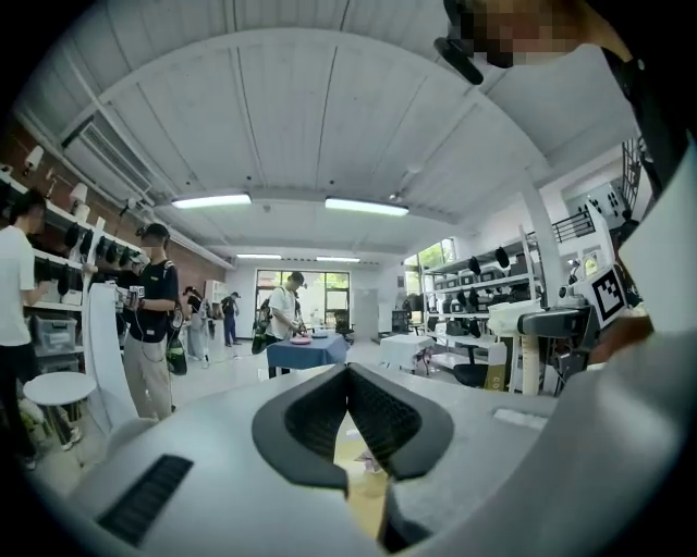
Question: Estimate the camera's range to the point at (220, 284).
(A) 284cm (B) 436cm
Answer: B

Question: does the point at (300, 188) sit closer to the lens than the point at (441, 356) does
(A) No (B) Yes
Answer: B

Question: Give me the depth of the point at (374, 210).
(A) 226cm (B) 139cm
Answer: A

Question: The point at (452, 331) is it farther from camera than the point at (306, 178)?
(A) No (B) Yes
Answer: B

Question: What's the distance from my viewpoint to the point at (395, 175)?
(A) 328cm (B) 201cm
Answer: B

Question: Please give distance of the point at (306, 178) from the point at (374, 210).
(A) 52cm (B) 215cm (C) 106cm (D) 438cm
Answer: C

